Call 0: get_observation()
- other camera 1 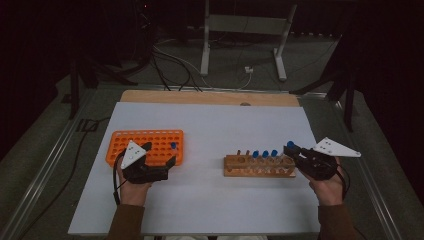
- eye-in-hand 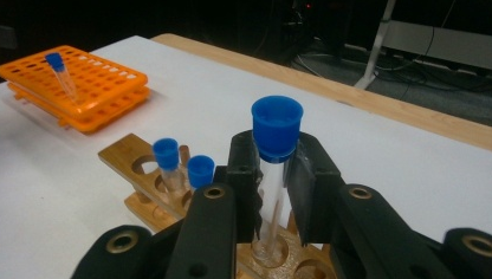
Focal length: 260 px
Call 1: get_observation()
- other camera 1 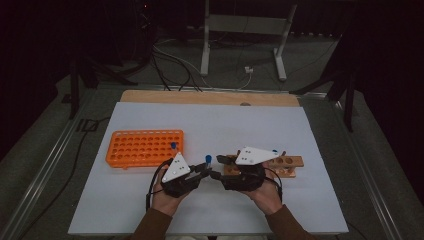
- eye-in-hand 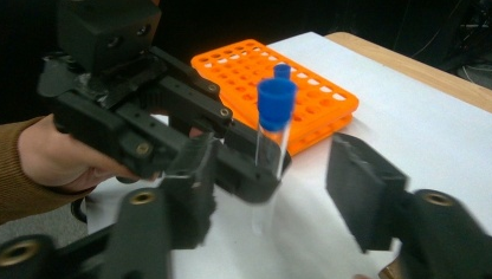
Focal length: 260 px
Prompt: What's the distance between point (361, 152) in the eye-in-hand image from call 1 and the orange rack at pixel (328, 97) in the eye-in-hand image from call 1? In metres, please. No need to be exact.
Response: I get 0.24 m.

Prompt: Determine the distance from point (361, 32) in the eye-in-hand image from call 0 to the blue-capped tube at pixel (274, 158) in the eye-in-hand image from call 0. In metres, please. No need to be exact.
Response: About 2.29 m.

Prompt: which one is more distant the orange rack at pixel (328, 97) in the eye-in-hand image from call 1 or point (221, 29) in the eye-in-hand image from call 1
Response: I'd go with point (221, 29) in the eye-in-hand image from call 1.

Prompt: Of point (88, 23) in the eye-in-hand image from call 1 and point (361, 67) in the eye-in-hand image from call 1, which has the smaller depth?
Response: Point (88, 23) in the eye-in-hand image from call 1 is closer to the camera.

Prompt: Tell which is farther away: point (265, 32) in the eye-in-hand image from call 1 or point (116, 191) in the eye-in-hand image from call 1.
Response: Point (265, 32) in the eye-in-hand image from call 1 is farther.

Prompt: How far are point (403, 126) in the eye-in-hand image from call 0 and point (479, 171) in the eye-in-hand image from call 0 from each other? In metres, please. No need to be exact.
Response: I get 0.10 m.

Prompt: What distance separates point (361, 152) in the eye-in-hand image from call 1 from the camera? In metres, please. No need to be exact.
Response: The depth is 0.08 m.

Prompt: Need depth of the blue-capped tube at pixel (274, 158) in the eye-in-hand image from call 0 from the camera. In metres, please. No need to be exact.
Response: Looks like 0.08 m.

